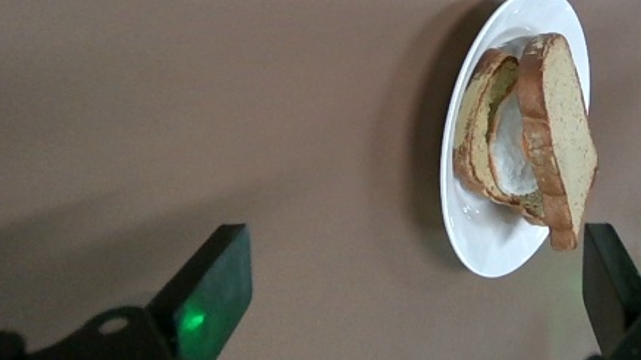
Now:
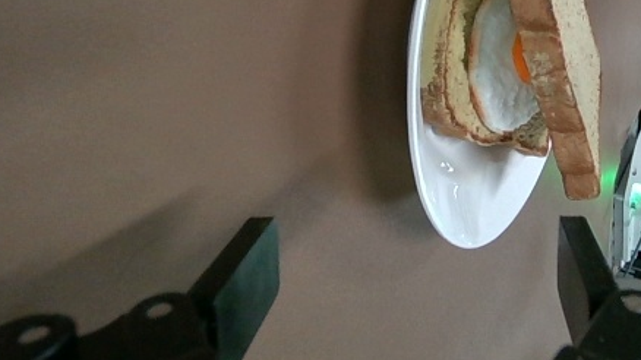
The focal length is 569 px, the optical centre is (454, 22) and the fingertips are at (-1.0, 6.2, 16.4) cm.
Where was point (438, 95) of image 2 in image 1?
[465, 154]
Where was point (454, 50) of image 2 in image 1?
[479, 126]
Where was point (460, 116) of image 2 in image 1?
[479, 174]
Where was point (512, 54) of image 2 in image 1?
[521, 137]
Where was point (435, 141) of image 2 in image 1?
[461, 192]
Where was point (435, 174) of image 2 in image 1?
[458, 214]
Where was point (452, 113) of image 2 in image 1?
[474, 169]
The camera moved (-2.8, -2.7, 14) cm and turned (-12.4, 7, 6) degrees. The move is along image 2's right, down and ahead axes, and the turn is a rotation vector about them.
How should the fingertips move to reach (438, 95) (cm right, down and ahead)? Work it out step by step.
In image 1: (465, 154)
Lens distortion: small
With the camera's turn undone = (465, 154) rotated by (12.4, -7, -6) degrees = (403, 31)
Parallax in y = 31 - 95 = -64 px
Pixels from centre = 31 - 22 = 9 px
Depth = (focal length × move down - pixels from centre × move ahead) / parallax = (569 × (-2.7) - 9 × 14) / (-64) = (-1536.3 - 126) / (-64) = -1662.3 / (-64) = 26.0 cm
Right of the camera = (x - centre x) × depth / focal length = (438 - 454) × 26.0 / 569 = -0.7 cm
Down from the camera = (y - centre y) × depth / focal length = (95 - 22) × 26.0 / 569 = 3.3 cm
Offset = (right, down, depth) - fingertips = (-0.7, 3.3, 26.0) - (-1.0, 6.2, 16.4) = (0.3, -2.9, 9.6) cm
If I closed now, would that point be between the fingertips? no
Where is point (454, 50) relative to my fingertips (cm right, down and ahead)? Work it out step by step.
In image 1: (479, 126)
Lens distortion: small
With the camera's turn undone = (479, 126) rotated by (12.4, -7, -6) degrees = (414, 2)
Parallax in y = 2 - 50 = -48 px
Pixels from centre = 2 - 22 = -20 px
Depth = (focal length × move down - pixels from centre × move ahead) / parallax = (569 × (-2.7) - (-20) × 14) / (-48) = (-1536.3 - (-280)) / (-48) = -1256.3 / (-48) = 26.2 cm
Right of the camera = (x - centre x) × depth / focal length = (454 - 454) × 26.2 / 569 = 0.0 cm
Down from the camera = (y - centre y) × depth / focal length = (50 - 22) × 26.2 / 569 = 1.3 cm
Offset = (right, down, depth) - fingertips = (0.0, 1.3, 26.2) - (-1.0, 6.2, 16.4) = (1.0, -4.9, 9.8) cm
If I closed now, would that point be between the fingertips? no
